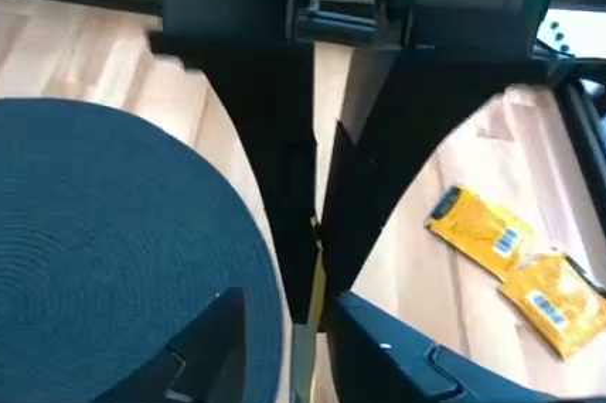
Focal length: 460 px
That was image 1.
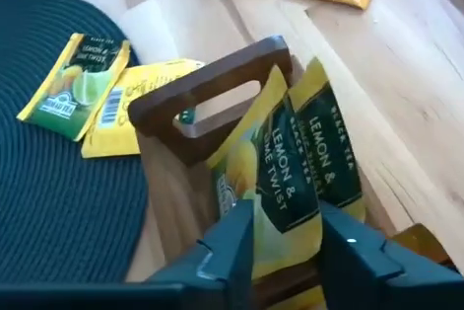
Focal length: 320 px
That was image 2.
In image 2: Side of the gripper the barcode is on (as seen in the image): left
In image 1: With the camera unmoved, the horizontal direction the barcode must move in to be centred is left.
